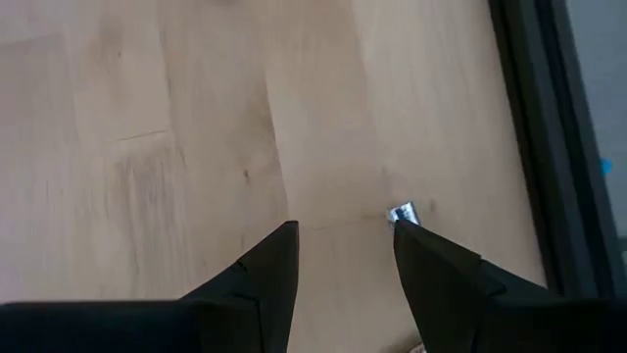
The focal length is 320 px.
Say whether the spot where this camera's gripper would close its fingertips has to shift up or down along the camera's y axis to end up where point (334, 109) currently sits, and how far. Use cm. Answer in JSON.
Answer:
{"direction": "up", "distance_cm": 4.9}

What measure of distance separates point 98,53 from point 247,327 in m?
0.155

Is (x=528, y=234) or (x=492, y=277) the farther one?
(x=528, y=234)

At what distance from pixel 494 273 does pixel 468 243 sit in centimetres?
7.3

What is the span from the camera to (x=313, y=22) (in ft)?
0.481

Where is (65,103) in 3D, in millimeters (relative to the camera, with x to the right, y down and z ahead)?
(-117, -34, 146)

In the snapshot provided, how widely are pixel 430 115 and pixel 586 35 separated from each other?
6.5cm

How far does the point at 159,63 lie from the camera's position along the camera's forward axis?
14.7 cm

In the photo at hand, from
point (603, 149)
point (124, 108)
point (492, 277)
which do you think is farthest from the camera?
point (124, 108)

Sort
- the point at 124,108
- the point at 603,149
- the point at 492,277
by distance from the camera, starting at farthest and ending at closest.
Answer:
the point at 124,108 > the point at 603,149 > the point at 492,277

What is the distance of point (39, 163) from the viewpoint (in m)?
0.145

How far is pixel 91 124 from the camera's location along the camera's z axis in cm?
14.6

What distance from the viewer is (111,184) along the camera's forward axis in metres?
0.144

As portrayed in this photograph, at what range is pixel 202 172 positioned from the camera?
0.143m

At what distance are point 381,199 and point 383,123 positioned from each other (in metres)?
0.034

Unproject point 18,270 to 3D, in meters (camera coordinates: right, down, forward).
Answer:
(-0.134, 0.042, 0.142)

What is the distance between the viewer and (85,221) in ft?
0.468

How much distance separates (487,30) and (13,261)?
0.239 meters

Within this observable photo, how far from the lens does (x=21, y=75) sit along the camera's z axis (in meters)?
0.148

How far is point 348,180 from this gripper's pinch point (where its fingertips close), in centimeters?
3.7

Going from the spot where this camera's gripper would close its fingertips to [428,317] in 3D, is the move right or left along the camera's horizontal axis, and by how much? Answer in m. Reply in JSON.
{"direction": "right", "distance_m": 0.017}

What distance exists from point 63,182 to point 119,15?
8.2 cm

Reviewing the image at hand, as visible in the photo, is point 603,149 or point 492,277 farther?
point 603,149

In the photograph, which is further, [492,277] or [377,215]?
[377,215]

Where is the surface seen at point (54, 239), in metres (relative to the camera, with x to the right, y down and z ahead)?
(-0.118, 0.028, 0.142)

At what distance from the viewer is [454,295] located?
67 millimetres

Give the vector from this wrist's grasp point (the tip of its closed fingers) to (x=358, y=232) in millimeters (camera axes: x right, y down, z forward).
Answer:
(8, 6, 31)
